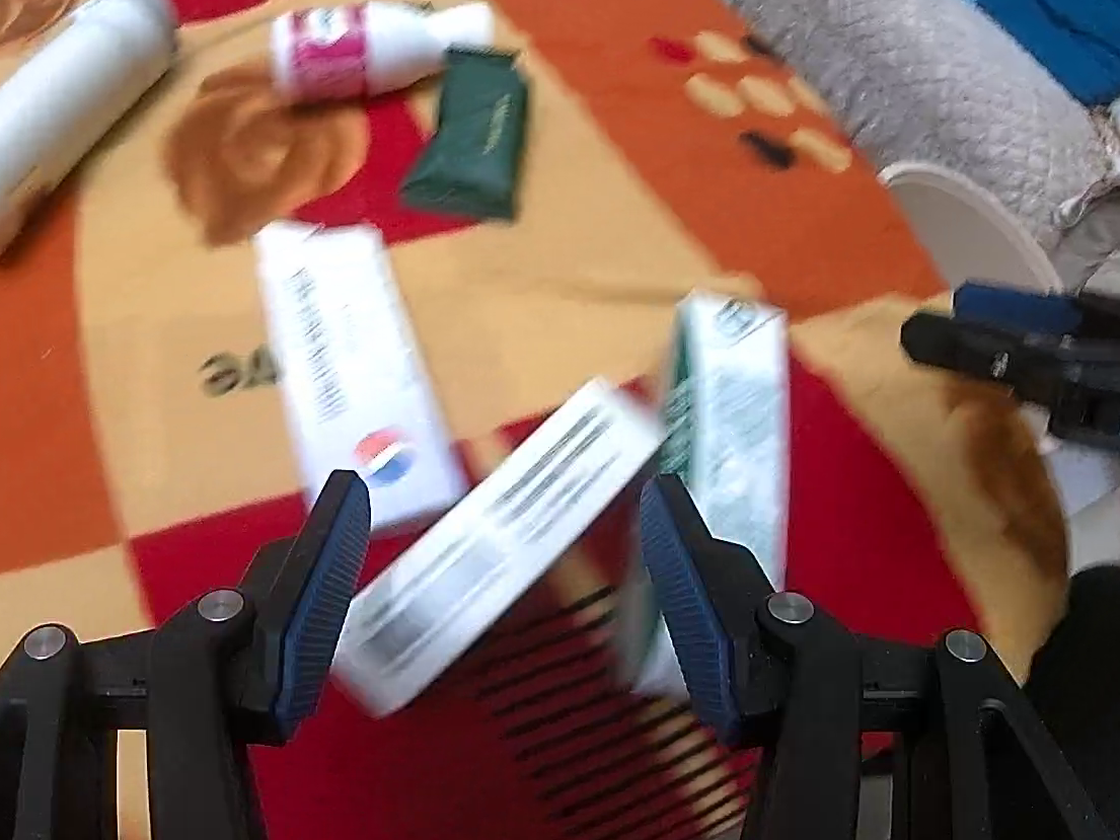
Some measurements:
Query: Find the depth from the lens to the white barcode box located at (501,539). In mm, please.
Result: 147 mm
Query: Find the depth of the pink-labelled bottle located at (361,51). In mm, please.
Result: 268 mm
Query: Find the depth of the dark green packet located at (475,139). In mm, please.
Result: 264 mm
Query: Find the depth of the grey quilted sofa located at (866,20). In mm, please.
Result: 805 mm
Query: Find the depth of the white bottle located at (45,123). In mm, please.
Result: 224 mm
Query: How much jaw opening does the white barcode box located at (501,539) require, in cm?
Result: 2.7 cm
